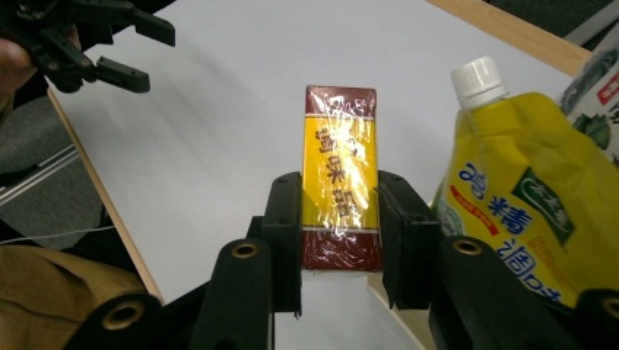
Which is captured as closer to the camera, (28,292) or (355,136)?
(355,136)

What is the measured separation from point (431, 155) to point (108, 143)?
0.406 metres

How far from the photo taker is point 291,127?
0.390 meters

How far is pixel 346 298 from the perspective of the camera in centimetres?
29.3

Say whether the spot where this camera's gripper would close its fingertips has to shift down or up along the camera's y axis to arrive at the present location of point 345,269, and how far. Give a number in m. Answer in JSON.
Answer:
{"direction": "down", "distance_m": 0.021}

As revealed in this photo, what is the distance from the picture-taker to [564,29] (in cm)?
126.8

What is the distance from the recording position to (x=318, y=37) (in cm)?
45.8

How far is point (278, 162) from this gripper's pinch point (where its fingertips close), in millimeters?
263

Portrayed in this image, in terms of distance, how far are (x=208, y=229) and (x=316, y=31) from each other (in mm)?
319

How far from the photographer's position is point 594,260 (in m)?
0.116

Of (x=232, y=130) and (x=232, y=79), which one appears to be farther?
(x=232, y=79)

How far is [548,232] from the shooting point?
0.142 meters

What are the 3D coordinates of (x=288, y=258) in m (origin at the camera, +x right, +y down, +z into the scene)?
(-0.005, 0.020, 0.074)

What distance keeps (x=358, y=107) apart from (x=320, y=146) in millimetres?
21

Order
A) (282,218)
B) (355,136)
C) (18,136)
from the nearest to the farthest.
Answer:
1. (282,218)
2. (355,136)
3. (18,136)

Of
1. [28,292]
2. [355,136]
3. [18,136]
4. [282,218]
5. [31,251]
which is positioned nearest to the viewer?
[282,218]

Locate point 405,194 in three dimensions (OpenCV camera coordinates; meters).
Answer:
(0.027, 0.005, 0.088)

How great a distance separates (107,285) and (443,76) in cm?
46.6

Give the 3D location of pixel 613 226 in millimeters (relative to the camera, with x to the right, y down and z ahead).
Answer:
(98, 17, 102)

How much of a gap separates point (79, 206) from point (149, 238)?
3.536 ft

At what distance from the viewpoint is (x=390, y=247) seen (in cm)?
8.3

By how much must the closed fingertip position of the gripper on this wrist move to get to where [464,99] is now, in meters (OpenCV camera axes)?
(0.065, -0.042, 0.038)

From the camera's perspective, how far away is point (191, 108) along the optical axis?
42.5 cm

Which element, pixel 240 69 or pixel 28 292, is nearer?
pixel 28 292

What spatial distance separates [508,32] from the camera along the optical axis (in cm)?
42.7

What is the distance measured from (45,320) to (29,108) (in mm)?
1604

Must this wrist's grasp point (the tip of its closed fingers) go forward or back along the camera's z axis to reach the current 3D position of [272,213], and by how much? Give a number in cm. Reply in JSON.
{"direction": "back", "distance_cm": 3.3}
